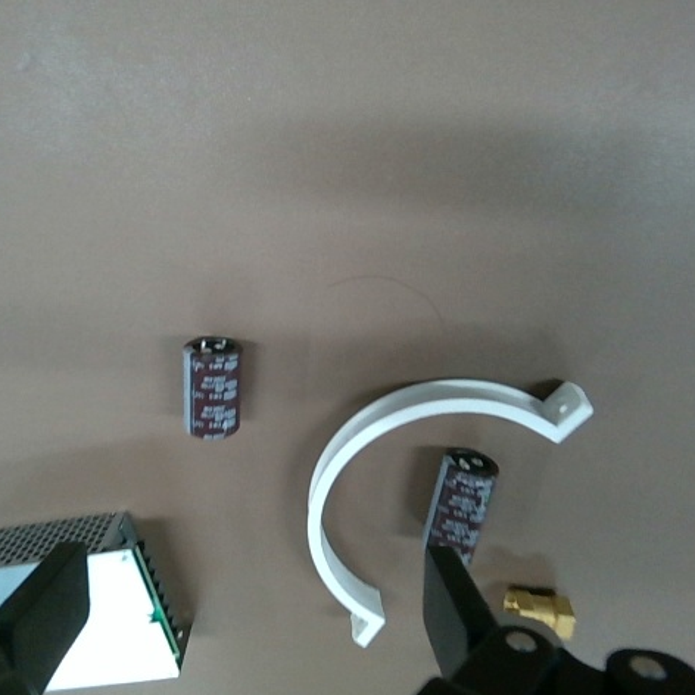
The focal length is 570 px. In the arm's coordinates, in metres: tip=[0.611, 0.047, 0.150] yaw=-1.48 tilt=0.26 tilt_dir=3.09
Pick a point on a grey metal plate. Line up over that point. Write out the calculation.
Grey metal plate: at (128, 626)
Where the gripper would land: (282, 378)
Error right in the image ≈ -0.092 m
Error up in the image ≈ -0.141 m
Image right, in the arm's axes = (cos(yaw), sin(yaw)) = (cos(-1.48), sin(-1.48)) = (0.091, -0.996)
Image up, in the arm's axes = (-sin(yaw), cos(yaw)) = (0.996, 0.091)
Move = error right · image right + error up · image up = -0.092 · (0.091, -0.996) + (-0.141) · (0.996, 0.091) = (-0.149, 0.079) m
Target = tip + move = (0.611, 0.047) + (-0.149, 0.079) = (0.462, 0.126) m
Distance to move = √((-0.149)² + 0.079²) = 0.169 m
Lined up to begin with (within 0.02 m)? 0.169 ≥ 0.02, so no
